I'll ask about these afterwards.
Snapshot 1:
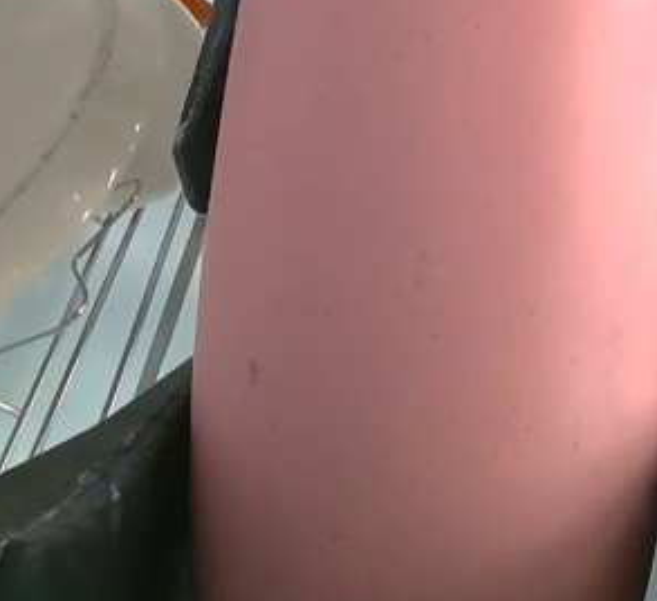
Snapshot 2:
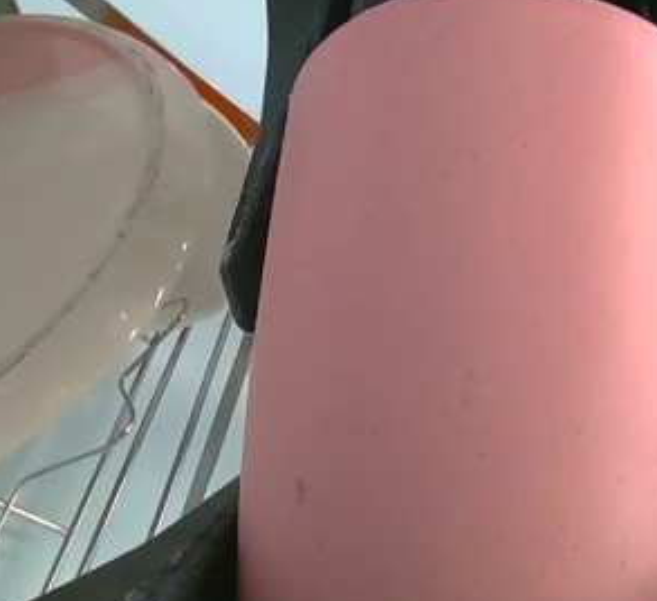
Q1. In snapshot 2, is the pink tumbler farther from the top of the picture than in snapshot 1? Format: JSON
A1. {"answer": "yes"}

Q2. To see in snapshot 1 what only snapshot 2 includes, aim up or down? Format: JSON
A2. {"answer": "up"}

